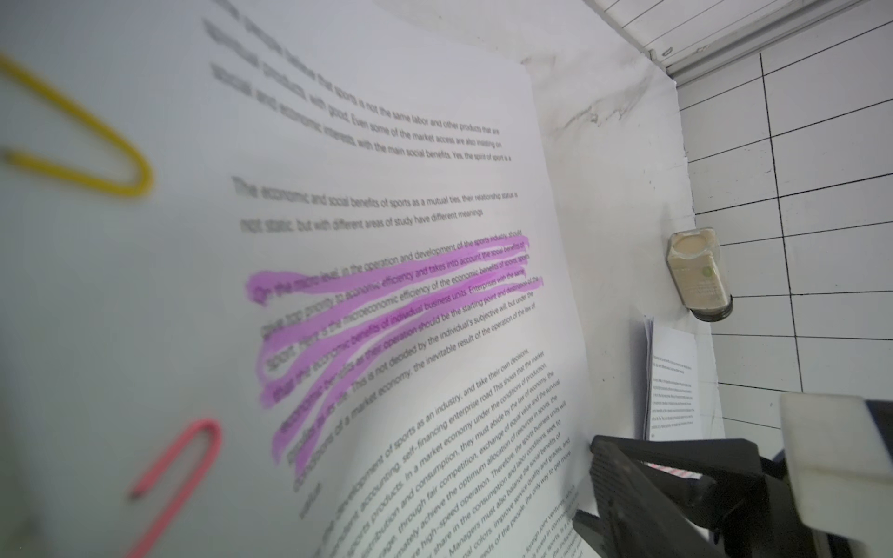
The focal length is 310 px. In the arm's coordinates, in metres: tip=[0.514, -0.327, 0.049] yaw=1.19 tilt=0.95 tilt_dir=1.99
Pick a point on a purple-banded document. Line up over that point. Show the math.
Purple-banded document: at (385, 193)
Where the gripper would land: (414, 437)
Gap right in the picture ≈ -0.017 m
Gap up in the picture ≈ 0.082 m
Picture right, in the arm's axes = (cos(yaw), sin(yaw)) = (cos(1.19), sin(1.19)) = (0.372, 0.928)
Picture up, in the arm's axes = (-sin(yaw), cos(yaw)) = (-0.928, 0.372)
Move = gap right · picture right + gap up · picture up = -0.017 · (0.372, 0.928) + 0.082 · (-0.928, 0.372) = (-0.082, 0.015) m
Target = tip + move = (0.514, -0.327) + (-0.082, 0.015) = (0.432, -0.312) m
Length of the move = √((-0.082)² + 0.015²) = 0.083 m
Already lined up (within 0.02 m)? 0.083 ≥ 0.02, so no
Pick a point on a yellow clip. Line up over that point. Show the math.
Yellow clip: at (115, 139)
Where the gripper would land: (414, 437)
Gap right in the picture ≈ -0.082 m
Gap up in the picture ≈ 0.075 m
Picture right, in the arm's axes = (cos(yaw), sin(yaw)) = (cos(1.19), sin(1.19)) = (0.372, 0.928)
Picture up, in the arm's axes = (-sin(yaw), cos(yaw)) = (-0.928, 0.372)
Move = gap right · picture right + gap up · picture up = -0.082 · (0.372, 0.928) + 0.075 · (-0.928, 0.372) = (-0.100, -0.048) m
Target = tip + move = (0.514, -0.327) + (-0.100, -0.048) = (0.414, -0.375) m
Length of the move = √((-0.100)² + (-0.048)²) = 0.111 m
Already lined up (within 0.02 m)? 0.111 ≥ 0.02, so no
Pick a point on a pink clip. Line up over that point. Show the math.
Pink clip: at (207, 445)
Where the gripper would land: (414, 437)
Gap right in the picture ≈ -0.061 m
Gap up in the picture ≈ 0.011 m (measured parallel to the ground, though from here the point appears below the landing spot)
Picture right, in the arm's axes = (cos(yaw), sin(yaw)) = (cos(1.19), sin(1.19)) = (0.372, 0.928)
Picture up, in the arm's axes = (-sin(yaw), cos(yaw)) = (-0.928, 0.372)
Move = gap right · picture right + gap up · picture up = -0.061 · (0.372, 0.928) + 0.011 · (-0.928, 0.372) = (-0.033, -0.053) m
Target = tip + move = (0.514, -0.327) + (-0.033, -0.053) = (0.481, -0.380) m
Length of the move = √((-0.033)² + (-0.053)²) = 0.062 m
Already lined up (within 0.02 m)? 0.062 ≥ 0.02, so no
